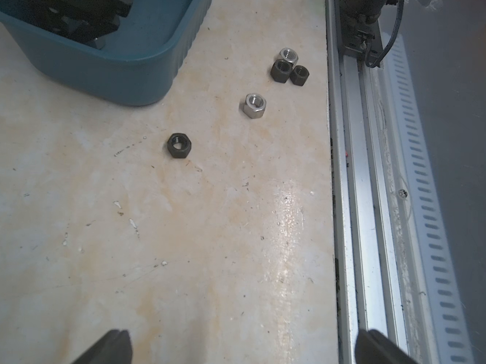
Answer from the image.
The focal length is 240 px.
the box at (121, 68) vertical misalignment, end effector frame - up: 8.6 cm
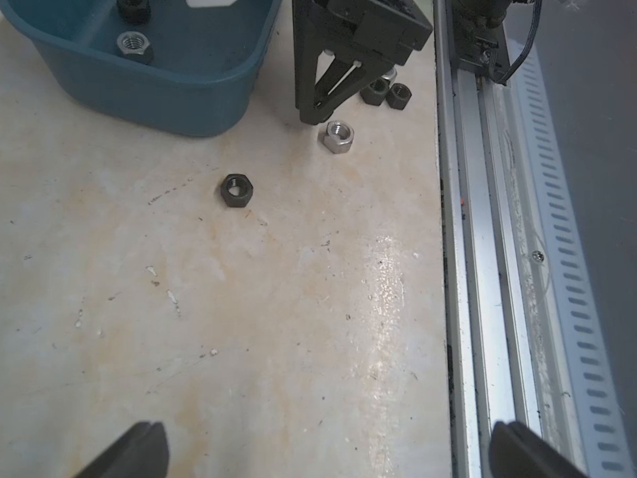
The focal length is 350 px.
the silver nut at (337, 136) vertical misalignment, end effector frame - up: 2.1 cm
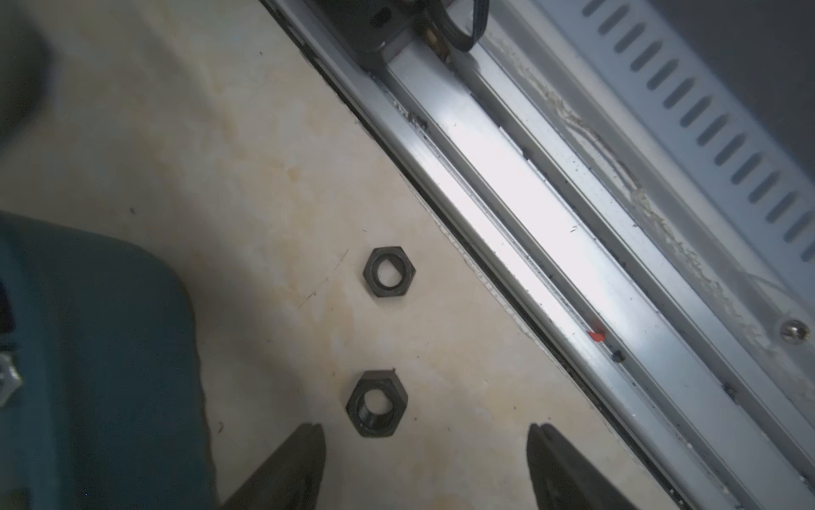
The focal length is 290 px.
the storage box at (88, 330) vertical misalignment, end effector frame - up: 3.6 cm
